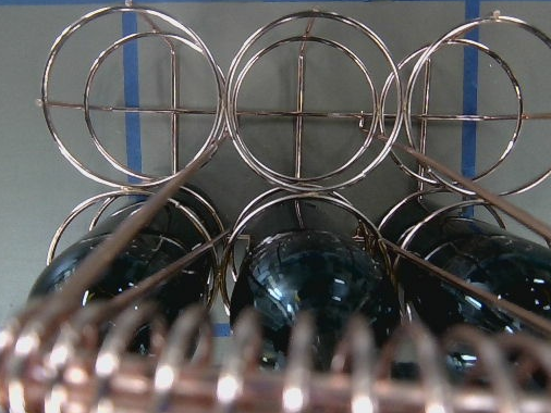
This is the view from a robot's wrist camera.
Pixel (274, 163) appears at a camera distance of 36.1 cm.
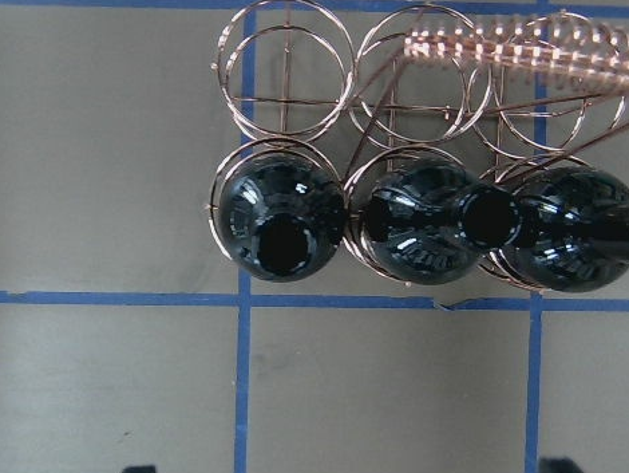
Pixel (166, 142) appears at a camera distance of 49.9 cm.
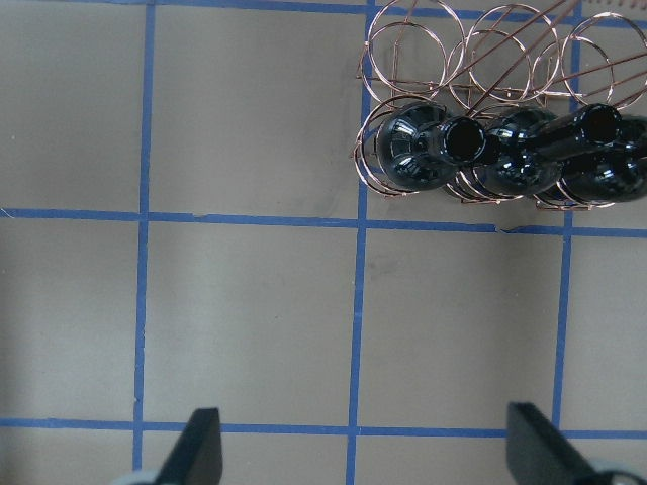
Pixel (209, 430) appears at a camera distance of 13.2 cm.
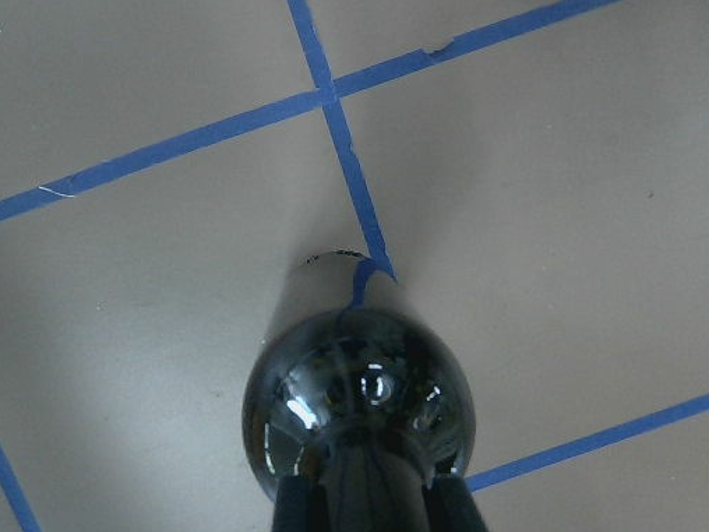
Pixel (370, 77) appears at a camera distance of 34.2 cm.
